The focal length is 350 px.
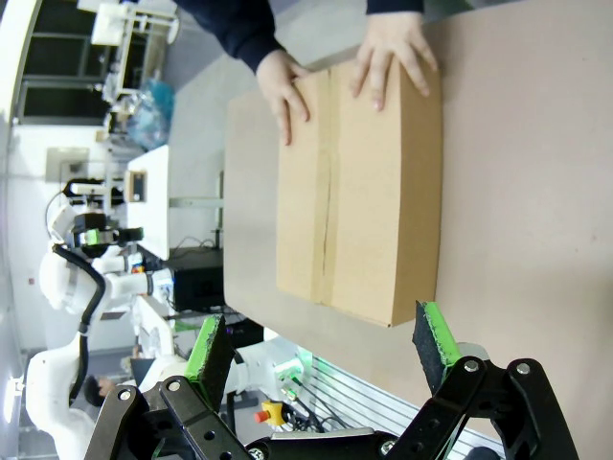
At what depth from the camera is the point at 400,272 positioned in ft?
1.352

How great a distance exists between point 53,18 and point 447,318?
6108 mm

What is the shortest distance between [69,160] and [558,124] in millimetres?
5500

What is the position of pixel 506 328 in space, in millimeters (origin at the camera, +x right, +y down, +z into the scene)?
(254, 115, 389)

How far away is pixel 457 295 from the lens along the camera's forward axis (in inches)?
17.63

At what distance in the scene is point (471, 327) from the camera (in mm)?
429

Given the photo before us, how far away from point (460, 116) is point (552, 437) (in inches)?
17.68

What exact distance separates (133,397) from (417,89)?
436 mm

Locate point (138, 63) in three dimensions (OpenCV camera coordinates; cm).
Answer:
(-251.9, -260.4, 435.4)

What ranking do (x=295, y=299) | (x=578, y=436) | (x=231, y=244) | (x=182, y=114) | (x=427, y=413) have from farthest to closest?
(x=182, y=114) → (x=231, y=244) → (x=295, y=299) → (x=578, y=436) → (x=427, y=413)

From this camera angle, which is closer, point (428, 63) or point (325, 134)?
point (428, 63)

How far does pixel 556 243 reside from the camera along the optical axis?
33.6 centimetres

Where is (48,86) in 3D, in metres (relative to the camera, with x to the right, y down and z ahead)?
(-3.789, -2.219, 3.776)

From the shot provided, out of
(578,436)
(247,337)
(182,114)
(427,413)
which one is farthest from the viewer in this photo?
(182,114)

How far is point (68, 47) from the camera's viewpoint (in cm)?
384.1

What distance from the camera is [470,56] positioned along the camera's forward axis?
1.320ft

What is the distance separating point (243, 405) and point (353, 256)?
8.852ft

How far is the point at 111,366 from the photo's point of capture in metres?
4.195

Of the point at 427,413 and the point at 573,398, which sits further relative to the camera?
the point at 573,398

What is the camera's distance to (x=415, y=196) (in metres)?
0.416

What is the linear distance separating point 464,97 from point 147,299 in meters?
2.167

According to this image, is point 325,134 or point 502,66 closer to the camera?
point 502,66

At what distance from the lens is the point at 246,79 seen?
8.161ft
